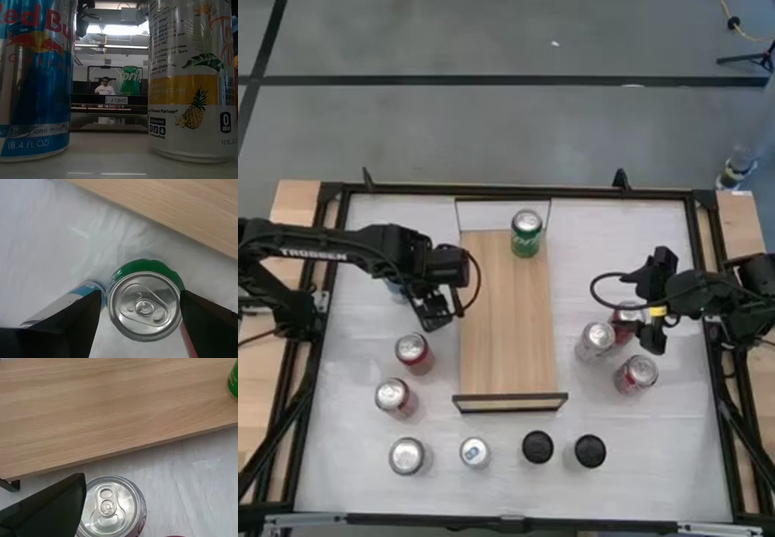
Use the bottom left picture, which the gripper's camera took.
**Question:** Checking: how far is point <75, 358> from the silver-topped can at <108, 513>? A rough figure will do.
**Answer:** 27 cm.

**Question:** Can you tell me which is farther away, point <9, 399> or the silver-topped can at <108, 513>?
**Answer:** Point <9, 399>.

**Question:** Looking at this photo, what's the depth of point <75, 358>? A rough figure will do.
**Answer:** 37 cm.

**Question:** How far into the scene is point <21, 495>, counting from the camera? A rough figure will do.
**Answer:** 32 cm.

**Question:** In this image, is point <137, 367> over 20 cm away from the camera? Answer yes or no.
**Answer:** Yes.

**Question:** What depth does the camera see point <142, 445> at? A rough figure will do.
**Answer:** 29 cm.

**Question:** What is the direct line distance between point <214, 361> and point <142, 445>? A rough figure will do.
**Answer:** 19 cm.

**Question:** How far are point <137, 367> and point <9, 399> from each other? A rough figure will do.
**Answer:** 19 cm.

